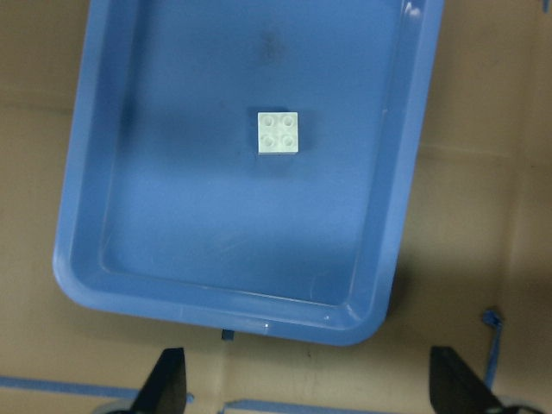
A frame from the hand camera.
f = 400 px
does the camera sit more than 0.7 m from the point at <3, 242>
No

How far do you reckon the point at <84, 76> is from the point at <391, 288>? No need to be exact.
About 0.29 m

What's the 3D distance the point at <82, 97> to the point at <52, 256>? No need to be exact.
About 0.14 m

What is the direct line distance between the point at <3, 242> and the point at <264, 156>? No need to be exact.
About 0.23 m

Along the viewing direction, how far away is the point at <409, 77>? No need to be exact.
About 0.32 m

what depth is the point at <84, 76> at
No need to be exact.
About 0.30 m

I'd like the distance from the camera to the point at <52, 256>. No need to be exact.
About 0.34 m

